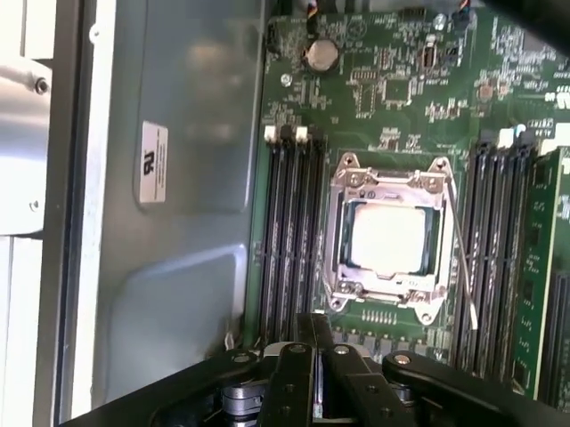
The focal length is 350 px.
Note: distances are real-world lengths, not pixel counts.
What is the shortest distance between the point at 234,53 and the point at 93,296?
0.16 m

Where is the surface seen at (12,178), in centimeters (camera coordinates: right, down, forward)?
(-22.2, -3.2, 28.3)

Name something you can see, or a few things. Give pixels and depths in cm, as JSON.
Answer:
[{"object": "cpu", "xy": [389, 240], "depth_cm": 21.4}, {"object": "metal-framed socket", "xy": [343, 181], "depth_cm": 22.5}]

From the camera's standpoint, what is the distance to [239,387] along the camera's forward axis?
0.10 meters

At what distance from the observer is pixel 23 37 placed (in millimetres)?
286

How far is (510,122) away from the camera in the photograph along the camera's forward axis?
0.669ft

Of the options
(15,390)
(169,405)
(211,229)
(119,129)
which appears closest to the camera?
(169,405)

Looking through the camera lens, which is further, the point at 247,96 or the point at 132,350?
the point at 247,96

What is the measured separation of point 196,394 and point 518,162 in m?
0.20

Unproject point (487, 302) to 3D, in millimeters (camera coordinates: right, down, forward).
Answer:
(119, 50, 206)

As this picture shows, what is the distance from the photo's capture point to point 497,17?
8.06 inches

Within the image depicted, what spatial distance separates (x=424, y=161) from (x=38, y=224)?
0.30 m

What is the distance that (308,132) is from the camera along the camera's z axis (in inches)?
9.10

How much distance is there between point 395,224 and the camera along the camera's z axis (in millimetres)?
213

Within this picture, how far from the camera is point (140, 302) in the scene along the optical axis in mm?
139

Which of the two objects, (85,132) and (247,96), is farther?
(247,96)

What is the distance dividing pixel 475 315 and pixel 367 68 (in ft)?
0.54

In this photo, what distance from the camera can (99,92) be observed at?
0.10m
